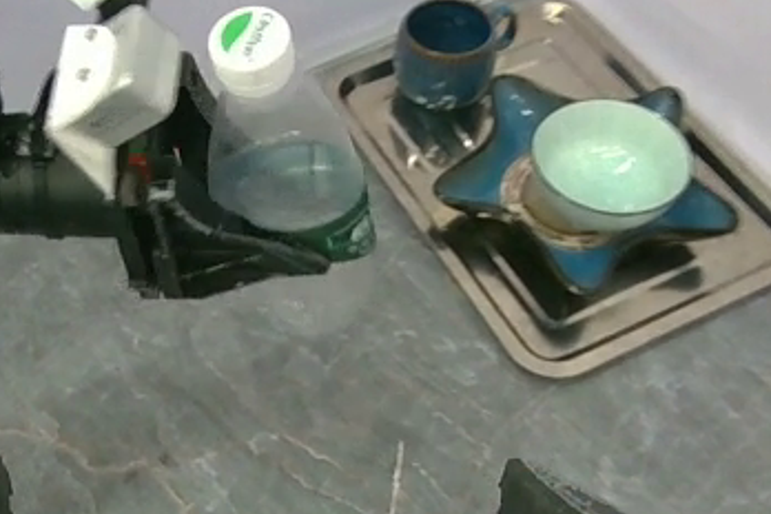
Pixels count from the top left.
Input: Suppose the image is rotated 180 degrees. Which of the white Cestbon cap near (253, 49) or the bottle near (282, 160) would end up nearer the bottom edge?
Output: the white Cestbon cap
Input: Zoomed in at the bottom of this image and scrolling up, which of the white Cestbon cap near (253, 49) or the bottle near (282, 160) comes into view first?
Output: the bottle
